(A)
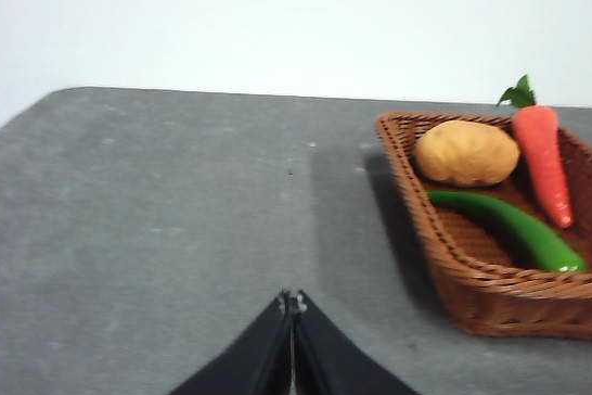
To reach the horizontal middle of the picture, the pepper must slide left.
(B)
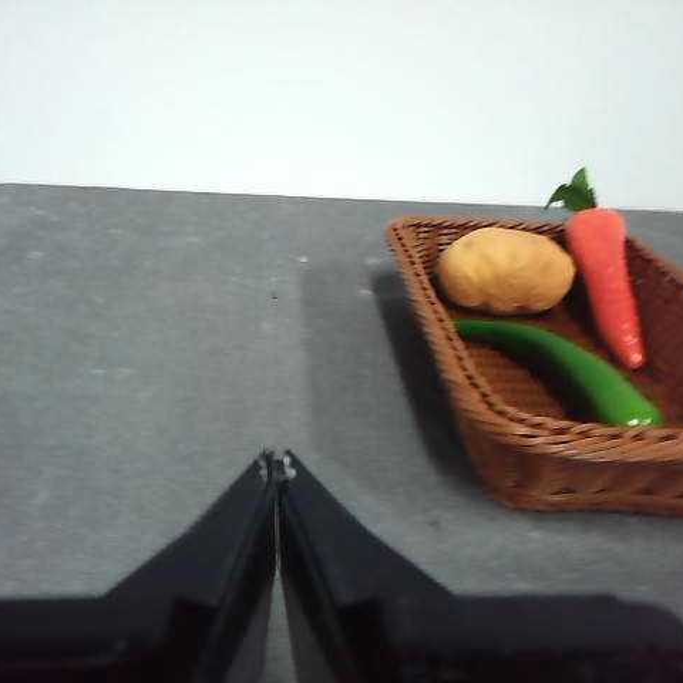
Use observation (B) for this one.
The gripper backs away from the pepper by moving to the left.
